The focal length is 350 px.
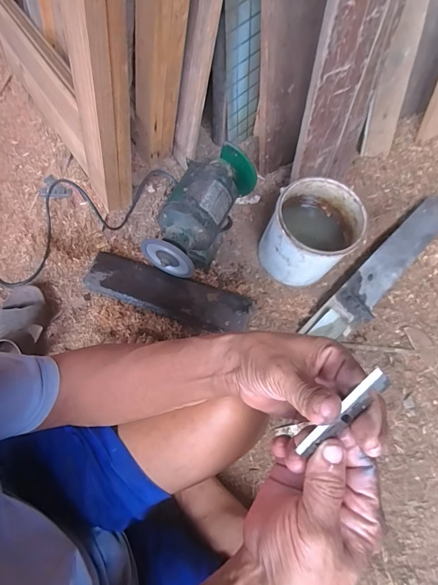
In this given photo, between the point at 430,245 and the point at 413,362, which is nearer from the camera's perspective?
the point at 413,362

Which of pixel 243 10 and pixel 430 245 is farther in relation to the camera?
pixel 430 245

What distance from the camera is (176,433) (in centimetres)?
36.7

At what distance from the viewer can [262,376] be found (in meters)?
0.29

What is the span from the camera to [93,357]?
38.0 centimetres

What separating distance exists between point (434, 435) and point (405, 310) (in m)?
0.27

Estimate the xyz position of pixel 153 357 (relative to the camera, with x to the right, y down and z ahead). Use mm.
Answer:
(-70, 68, 361)

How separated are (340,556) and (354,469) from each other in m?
0.06

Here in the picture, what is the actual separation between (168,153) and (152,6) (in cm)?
35.3

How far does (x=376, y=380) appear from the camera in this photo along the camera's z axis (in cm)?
25.6

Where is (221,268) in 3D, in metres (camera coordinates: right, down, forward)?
(0.001, -0.059, 0.844)

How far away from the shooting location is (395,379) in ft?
2.58

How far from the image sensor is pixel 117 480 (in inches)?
14.76

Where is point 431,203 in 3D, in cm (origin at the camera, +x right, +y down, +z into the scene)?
(51.6, -22.1, 92.3)

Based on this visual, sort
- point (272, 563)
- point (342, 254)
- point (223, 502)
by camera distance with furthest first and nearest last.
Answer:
point (342, 254) > point (223, 502) > point (272, 563)

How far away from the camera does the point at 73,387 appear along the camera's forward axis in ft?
1.22

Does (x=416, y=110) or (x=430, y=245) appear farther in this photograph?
(x=416, y=110)

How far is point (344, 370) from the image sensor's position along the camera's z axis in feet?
0.96

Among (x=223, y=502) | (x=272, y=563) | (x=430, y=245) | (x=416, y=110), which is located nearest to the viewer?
(x=272, y=563)

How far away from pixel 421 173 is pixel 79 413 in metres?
1.04

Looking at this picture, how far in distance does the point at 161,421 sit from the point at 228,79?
790mm

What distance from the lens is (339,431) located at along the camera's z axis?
0.879ft

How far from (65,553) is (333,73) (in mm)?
824
